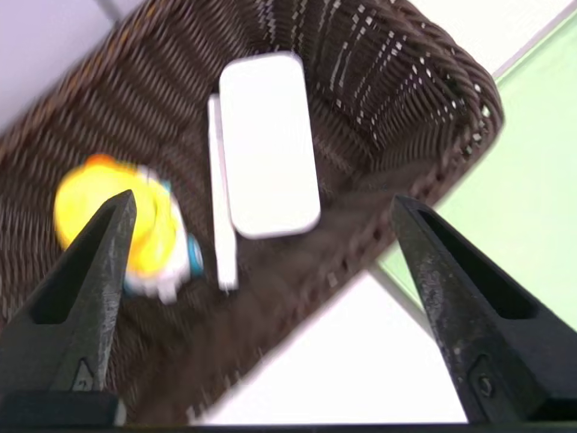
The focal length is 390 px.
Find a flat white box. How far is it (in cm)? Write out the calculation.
Pixel: (270, 145)
Edge pixels: (257, 56), (278, 235)
Span in pixels = √((278 − 257)² + (235 − 56)²) = 180 px
Actual span ≈ 13.2 cm
Depth = focal length × actual span ÷ span in pixels = 390 × 13.2 ÷ 180 = 28.6 cm
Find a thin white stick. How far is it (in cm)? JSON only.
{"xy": [220, 199], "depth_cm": 28.9}
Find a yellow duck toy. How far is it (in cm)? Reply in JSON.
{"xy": [152, 226], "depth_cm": 22.0}
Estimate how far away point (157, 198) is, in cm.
24.5
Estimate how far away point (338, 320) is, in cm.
28.5
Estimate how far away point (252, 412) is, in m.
0.284
